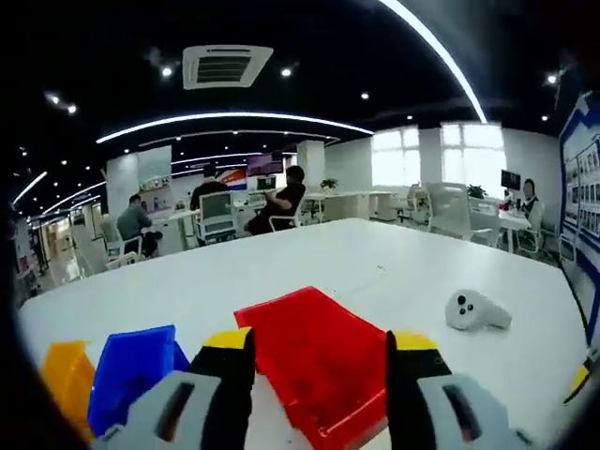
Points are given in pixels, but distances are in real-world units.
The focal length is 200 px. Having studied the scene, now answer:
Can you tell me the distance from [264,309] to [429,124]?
4.420 m

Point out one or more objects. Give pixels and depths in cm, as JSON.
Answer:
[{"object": "white worktop", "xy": [375, 262], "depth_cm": 54.1}]

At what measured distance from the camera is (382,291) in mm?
398

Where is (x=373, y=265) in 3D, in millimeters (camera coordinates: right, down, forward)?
(163, 70, 521)

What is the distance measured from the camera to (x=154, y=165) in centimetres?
248.2

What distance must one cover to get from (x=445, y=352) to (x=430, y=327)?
6.1 cm

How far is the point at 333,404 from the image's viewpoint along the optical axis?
15.9 centimetres

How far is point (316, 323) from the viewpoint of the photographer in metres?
0.250

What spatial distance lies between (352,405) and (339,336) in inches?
3.47

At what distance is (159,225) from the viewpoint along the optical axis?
7.210 ft

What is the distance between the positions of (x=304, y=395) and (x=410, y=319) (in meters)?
0.218

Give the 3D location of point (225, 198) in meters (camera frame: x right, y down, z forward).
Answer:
(-1.068, -0.508, 2.222)

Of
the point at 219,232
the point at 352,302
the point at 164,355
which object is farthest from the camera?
the point at 219,232

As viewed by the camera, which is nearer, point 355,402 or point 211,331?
point 355,402

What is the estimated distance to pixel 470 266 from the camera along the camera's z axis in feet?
1.465

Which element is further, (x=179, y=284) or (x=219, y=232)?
(x=219, y=232)

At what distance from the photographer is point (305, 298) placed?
0.857ft

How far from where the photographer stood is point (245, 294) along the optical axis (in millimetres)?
406
